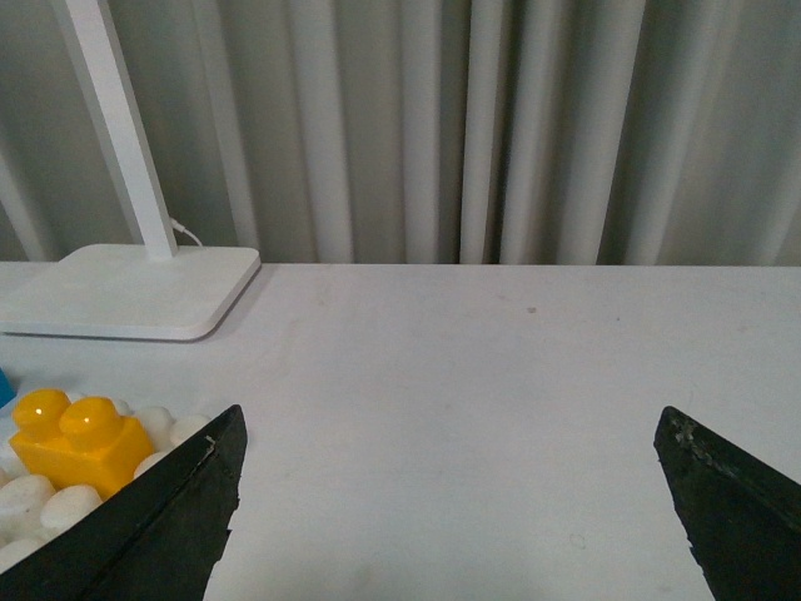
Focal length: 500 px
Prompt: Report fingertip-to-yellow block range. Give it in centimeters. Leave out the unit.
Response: 23.6

